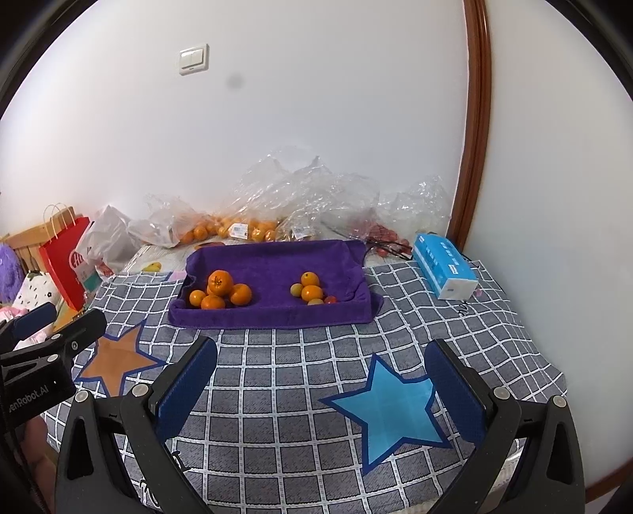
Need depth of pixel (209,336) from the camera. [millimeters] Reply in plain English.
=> The camera is 347 mm from pixel (209,336).
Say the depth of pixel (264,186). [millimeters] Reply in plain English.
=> Depth: 581 mm.
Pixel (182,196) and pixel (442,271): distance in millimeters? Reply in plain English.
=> Around 712 mm.
